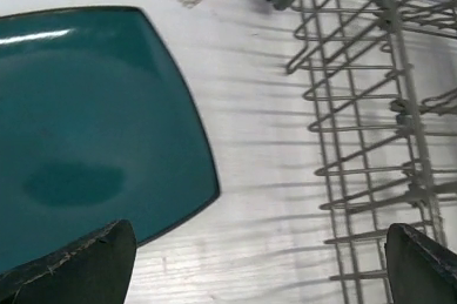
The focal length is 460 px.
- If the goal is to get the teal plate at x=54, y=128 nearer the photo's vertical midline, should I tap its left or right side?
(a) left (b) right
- (a)
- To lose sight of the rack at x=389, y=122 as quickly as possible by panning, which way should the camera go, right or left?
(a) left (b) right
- (a)
